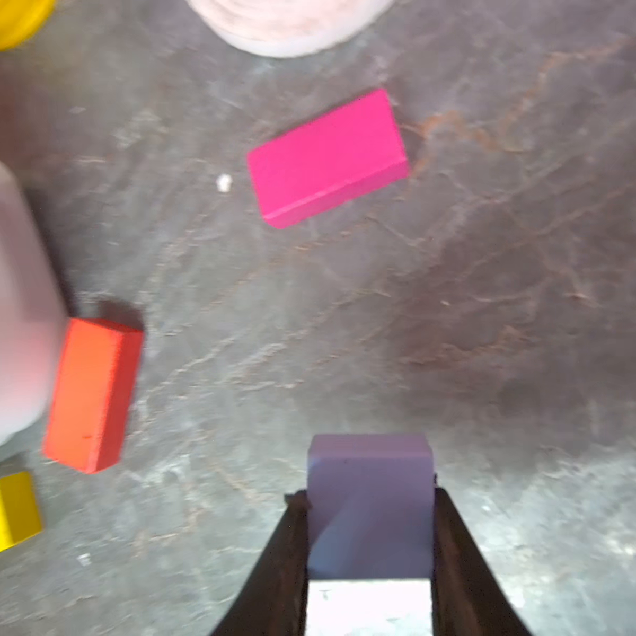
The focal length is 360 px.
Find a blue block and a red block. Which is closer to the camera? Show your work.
Blue block: pixel (368, 473), depth ≈ 8.5 cm
Red block: pixel (96, 380), depth ≈ 15.7 cm
Depths: 8.5 < 15.7
Answer: blue block
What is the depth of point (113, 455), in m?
0.166
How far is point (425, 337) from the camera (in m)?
0.140
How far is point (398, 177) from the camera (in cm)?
14.2
